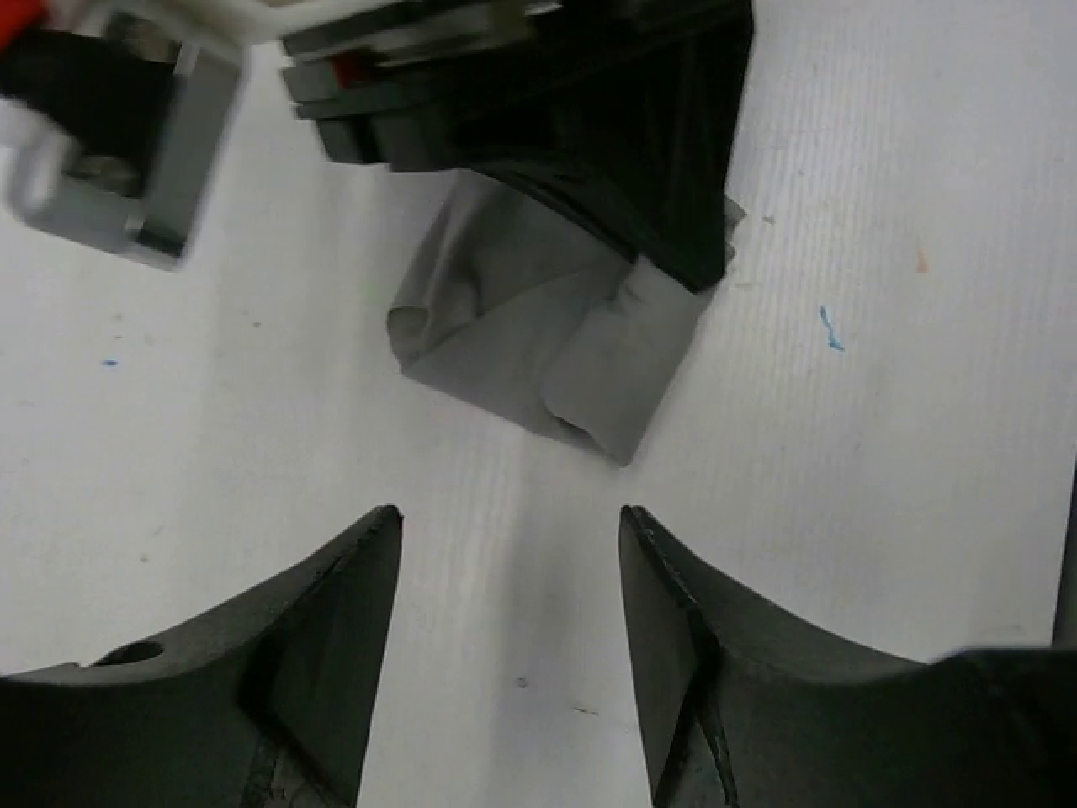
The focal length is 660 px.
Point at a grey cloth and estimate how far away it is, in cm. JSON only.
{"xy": [517, 315], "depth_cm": 23.3}
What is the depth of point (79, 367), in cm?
25.7
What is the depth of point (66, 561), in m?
0.256
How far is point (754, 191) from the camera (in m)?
0.225
